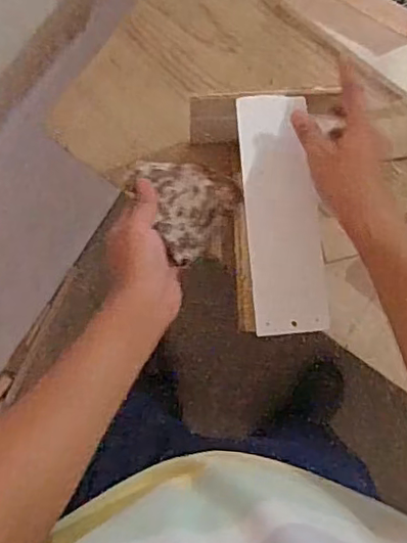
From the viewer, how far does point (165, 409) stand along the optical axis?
0.687m

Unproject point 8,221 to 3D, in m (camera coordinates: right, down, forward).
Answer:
(-0.392, -0.108, 1.275)

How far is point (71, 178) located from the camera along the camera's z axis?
132.9cm

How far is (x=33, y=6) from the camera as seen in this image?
3.611 ft

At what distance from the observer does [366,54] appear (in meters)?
0.702

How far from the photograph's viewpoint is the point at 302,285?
54.5 centimetres

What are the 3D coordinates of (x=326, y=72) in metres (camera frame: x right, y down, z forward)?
(0.149, -0.242, 0.705)

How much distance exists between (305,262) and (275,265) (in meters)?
0.027

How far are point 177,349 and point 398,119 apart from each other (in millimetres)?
375

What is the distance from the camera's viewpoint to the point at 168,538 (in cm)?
36.0

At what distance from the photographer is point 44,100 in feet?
3.950

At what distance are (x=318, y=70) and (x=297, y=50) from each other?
36mm

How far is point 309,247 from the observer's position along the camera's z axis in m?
0.549

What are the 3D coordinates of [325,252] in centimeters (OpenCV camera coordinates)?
(14.5, -2.5, 70.3)

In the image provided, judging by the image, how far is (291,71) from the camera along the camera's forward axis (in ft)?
2.328
